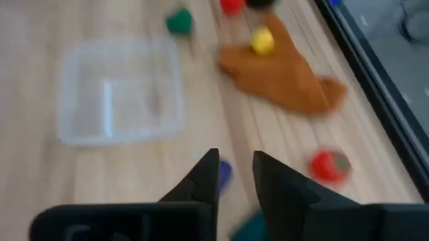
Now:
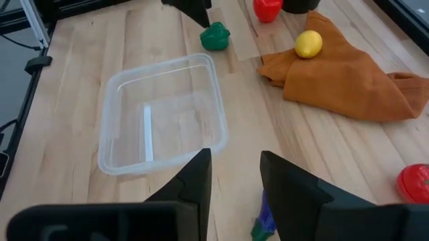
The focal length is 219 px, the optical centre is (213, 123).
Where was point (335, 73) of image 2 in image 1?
[279, 72]
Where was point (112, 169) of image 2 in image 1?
[71, 141]
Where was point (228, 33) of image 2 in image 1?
[194, 22]
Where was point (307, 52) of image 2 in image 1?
[261, 50]
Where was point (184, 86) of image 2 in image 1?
[147, 67]
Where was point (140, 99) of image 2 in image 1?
[101, 75]
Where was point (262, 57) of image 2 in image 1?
[222, 49]
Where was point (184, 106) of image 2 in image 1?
[145, 86]
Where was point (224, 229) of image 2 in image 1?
hidden
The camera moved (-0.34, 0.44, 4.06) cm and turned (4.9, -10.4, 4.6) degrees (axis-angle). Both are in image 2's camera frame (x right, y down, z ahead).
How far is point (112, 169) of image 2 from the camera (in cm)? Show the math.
In image 1: (71, 141)
Lens distortion: small
With the camera's turn undone = (71, 141) rotated by (-4.9, 10.4, -4.6) degrees = (123, 166)
Shift in x = 123 - 112 = 11 px
Pixels from centre = 123 - 213 = -90 px
Depth = (focal length * move right - pixels from centre * move ahead) / shift = (219 * (-0.34) - (-90) * 4.06) / 11 = (-74.46 - (-365.4)) / 11 = 290.94 / 11 = 26.4 cm
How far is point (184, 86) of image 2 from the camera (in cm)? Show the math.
In image 1: (147, 67)
Lens distortion: small
With the camera's turn undone = (147, 67) rotated by (-4.9, 10.4, -4.6) degrees = (186, 92)
Shift in y = 92 - 86 = 6 px, too small to triangulate
Depth ≈ 39.6 cm
